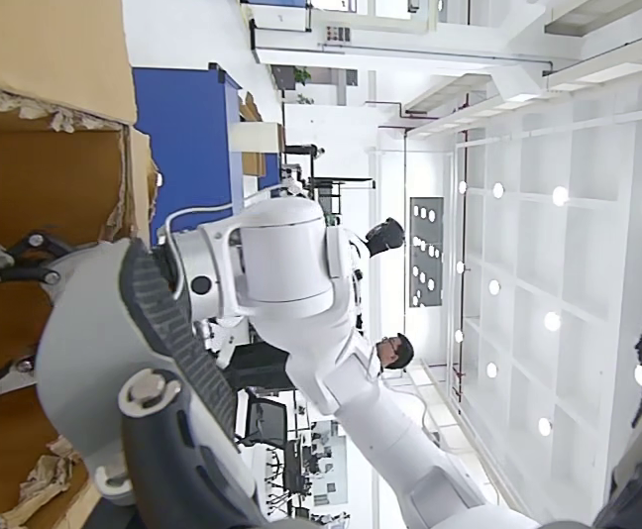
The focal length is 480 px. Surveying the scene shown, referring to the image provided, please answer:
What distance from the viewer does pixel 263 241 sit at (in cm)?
43.6

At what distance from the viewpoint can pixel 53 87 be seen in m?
0.301

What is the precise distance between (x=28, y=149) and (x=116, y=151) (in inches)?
2.60

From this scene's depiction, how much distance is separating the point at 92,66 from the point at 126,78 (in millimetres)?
66

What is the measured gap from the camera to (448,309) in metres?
9.682

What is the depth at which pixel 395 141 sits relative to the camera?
9.028m

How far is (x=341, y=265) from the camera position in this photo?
456mm

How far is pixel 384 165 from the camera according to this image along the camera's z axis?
9.104 m

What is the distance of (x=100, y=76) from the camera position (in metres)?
0.370

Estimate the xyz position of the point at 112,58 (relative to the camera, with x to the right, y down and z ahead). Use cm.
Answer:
(-15.7, -15.6, 39.2)

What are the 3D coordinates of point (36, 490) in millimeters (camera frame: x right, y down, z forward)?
(-175, 140, 329)

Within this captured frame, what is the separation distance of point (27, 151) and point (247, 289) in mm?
209

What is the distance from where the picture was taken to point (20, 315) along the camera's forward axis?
1.537ft

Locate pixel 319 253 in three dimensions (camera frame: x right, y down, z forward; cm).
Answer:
(-0.1, -1.1, 45.3)

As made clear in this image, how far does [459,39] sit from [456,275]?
4.588 metres

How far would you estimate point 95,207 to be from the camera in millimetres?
450
